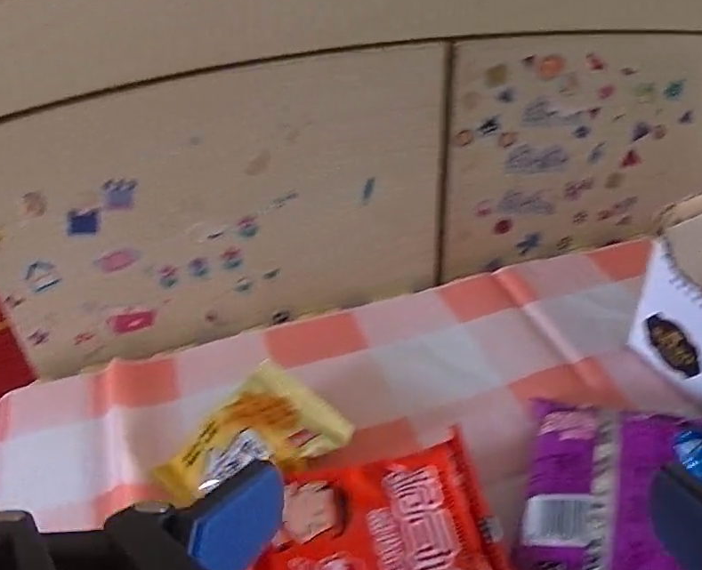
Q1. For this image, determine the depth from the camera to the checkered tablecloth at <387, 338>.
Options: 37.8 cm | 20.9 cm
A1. 37.8 cm

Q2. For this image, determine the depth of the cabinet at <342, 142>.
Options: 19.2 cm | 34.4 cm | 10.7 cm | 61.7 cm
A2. 34.4 cm

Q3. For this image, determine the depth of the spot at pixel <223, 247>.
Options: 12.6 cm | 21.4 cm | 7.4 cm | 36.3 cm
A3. 36.3 cm

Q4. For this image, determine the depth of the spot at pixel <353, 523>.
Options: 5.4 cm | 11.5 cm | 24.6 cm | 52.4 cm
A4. 24.6 cm

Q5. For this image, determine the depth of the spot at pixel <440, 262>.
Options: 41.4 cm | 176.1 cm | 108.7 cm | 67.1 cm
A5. 41.4 cm

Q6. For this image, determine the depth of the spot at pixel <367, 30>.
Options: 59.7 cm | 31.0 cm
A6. 31.0 cm

